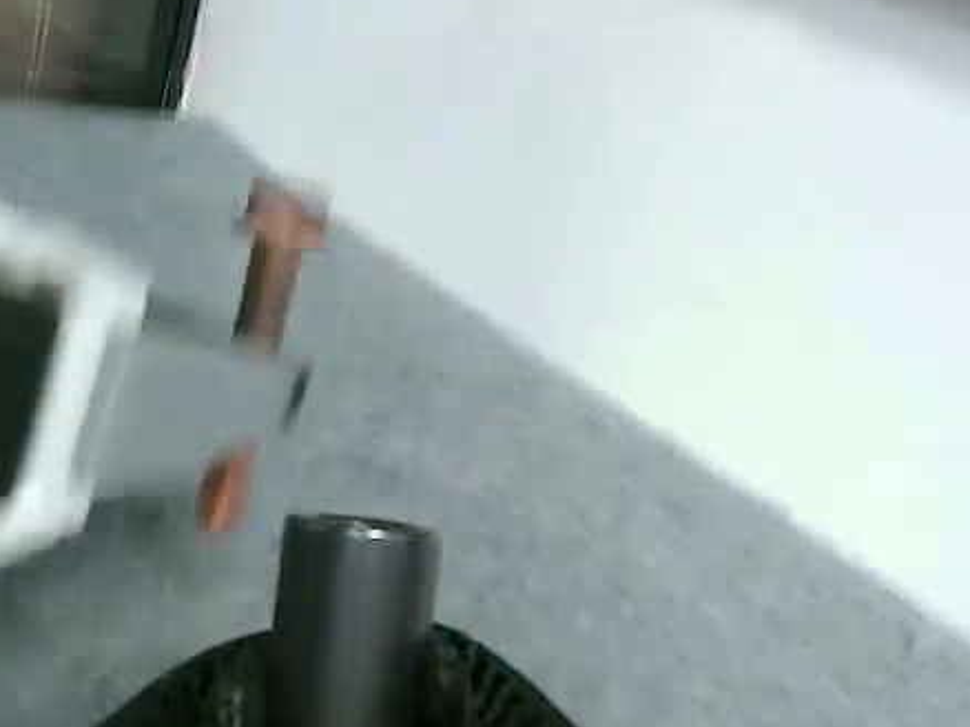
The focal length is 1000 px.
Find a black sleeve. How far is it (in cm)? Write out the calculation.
Position in the image: (339, 661)
Edges: (263, 673), (422, 691)
Apparent size = sqrt((422 - 263)^2 + (691 - 673)^2) = 160 px
Real size: about 1.9 cm
Distance from the camera = focal length * real size / apparent size = 1000 * 1.9 / 160 = 11.9 cm
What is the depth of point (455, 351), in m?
0.521
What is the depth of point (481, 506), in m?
0.402
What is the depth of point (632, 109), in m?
0.495
